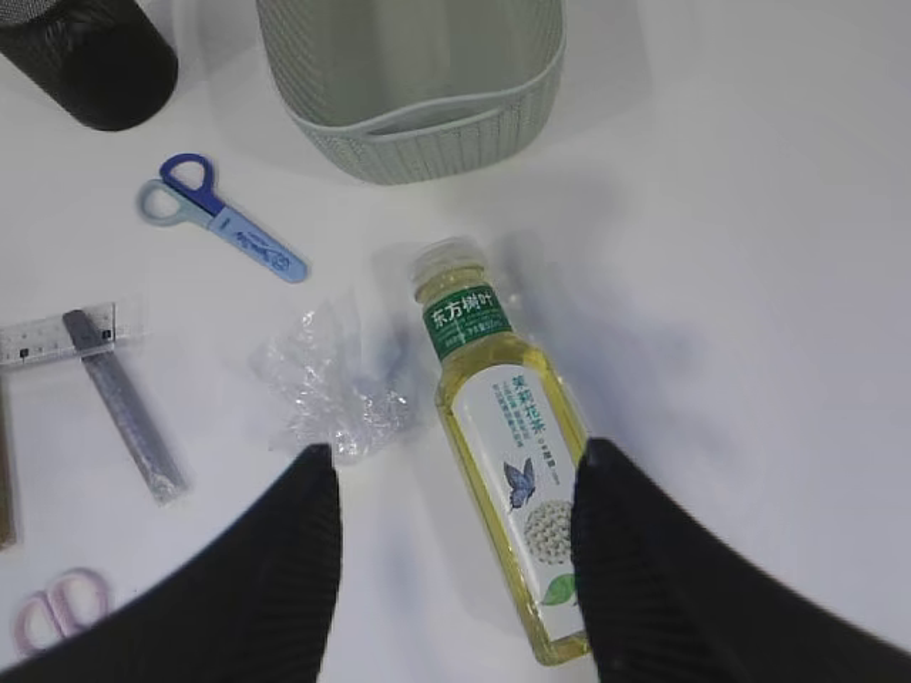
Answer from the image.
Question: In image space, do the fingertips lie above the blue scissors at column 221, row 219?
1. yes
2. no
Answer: 2. no

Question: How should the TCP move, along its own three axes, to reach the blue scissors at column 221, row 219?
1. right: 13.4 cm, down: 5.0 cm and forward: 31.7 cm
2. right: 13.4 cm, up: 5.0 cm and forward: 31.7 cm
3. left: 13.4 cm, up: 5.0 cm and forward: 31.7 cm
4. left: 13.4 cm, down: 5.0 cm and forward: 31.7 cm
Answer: 4. left: 13.4 cm, down: 5.0 cm and forward: 31.7 cm

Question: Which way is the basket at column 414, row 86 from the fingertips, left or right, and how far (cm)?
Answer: Left: 1.6 cm.

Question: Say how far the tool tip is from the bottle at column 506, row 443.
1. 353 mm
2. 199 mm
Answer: 2. 199 mm

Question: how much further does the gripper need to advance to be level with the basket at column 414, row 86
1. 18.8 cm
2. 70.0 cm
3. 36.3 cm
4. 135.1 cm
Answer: 3. 36.3 cm

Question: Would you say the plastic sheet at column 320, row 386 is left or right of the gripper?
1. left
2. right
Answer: 1. left

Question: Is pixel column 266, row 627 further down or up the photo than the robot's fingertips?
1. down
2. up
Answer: 1. down

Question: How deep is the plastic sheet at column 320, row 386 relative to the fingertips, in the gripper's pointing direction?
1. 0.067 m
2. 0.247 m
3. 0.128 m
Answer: 2. 0.247 m

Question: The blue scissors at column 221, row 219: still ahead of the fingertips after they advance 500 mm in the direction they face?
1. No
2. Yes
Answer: 1. No

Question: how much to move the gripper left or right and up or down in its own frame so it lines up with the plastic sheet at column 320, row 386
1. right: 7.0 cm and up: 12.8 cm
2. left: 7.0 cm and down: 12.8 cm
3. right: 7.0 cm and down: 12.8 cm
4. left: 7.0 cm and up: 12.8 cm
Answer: 2. left: 7.0 cm and down: 12.8 cm

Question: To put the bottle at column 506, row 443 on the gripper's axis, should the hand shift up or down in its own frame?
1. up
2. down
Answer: 2. down

